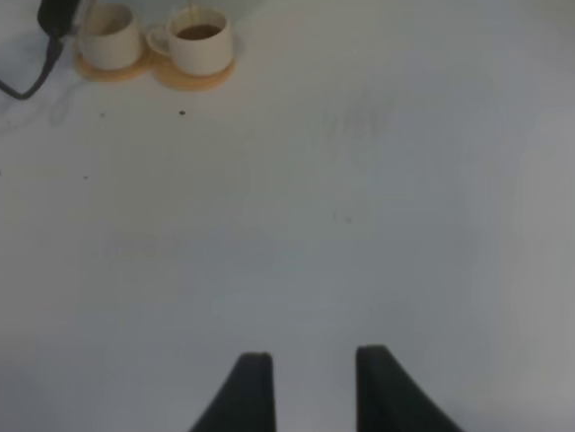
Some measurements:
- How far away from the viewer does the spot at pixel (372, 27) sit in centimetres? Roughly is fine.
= 58
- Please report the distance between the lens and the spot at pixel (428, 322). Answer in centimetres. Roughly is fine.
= 38
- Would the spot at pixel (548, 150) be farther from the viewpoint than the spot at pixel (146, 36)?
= nope
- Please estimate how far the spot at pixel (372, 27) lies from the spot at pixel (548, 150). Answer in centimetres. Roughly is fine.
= 21
